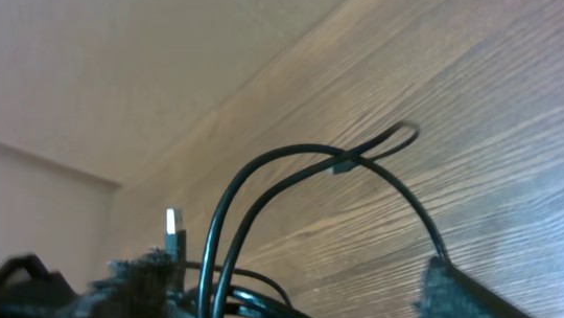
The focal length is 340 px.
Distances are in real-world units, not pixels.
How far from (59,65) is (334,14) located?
537 millimetres

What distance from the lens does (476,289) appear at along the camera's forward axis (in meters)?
0.070

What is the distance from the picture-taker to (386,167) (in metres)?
0.410

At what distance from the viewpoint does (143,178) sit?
939 millimetres

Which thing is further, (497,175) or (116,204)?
(116,204)

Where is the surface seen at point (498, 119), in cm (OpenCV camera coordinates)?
(22.3, -4.0, 33.4)

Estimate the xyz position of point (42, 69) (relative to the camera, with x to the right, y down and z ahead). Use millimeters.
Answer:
(-465, -174, 674)

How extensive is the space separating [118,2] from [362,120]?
0.456 m

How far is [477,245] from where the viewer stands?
0.310 meters

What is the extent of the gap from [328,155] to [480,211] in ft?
0.704

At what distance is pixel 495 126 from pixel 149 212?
75.1cm

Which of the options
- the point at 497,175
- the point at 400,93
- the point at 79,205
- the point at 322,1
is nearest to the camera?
the point at 497,175

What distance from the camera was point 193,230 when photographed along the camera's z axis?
665mm

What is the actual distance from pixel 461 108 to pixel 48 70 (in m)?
0.735

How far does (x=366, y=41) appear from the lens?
1.685 feet

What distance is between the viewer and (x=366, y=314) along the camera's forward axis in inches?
14.36

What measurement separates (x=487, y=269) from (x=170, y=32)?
1.997 ft

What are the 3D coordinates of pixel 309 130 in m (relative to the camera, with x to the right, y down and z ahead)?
(0.045, -0.046, 0.532)

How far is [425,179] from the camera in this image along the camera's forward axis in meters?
0.369

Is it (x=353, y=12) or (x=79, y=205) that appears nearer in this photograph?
(x=353, y=12)

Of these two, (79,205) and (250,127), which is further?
(79,205)

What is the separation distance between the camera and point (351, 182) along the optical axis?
440mm

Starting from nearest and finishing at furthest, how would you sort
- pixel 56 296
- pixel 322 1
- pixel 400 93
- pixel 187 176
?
pixel 56 296 → pixel 400 93 → pixel 322 1 → pixel 187 176
